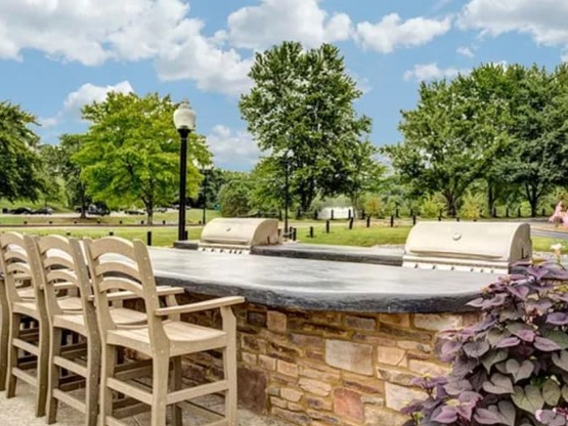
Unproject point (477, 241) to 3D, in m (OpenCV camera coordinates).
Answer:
(1.11, 0.16, 3.15)

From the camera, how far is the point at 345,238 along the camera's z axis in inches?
676

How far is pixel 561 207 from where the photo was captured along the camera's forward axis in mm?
1909

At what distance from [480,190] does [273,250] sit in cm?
3048

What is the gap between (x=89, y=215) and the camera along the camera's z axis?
124 feet

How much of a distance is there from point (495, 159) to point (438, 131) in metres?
3.55

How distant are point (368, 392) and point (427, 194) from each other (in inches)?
1079

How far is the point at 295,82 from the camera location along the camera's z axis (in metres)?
29.9

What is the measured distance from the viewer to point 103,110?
22139mm

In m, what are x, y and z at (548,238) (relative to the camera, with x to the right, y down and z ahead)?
(7.68, 0.73, 15.98)

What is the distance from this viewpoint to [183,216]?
736 cm

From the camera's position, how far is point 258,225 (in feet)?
16.4

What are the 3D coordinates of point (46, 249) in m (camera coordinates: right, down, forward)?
(-1.15, 0.18, 2.73)

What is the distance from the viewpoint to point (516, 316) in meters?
1.57

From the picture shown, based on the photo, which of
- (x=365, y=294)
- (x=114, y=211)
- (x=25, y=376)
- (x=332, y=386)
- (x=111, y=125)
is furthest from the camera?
(x=114, y=211)

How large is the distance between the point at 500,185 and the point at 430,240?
30.4 m

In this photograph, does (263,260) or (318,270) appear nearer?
(318,270)

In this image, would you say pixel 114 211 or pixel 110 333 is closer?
pixel 110 333

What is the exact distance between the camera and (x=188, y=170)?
69.2 ft

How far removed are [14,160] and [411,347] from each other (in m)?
23.8

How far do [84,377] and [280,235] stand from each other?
283cm

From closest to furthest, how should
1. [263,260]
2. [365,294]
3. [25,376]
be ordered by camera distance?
1. [365,294]
2. [25,376]
3. [263,260]
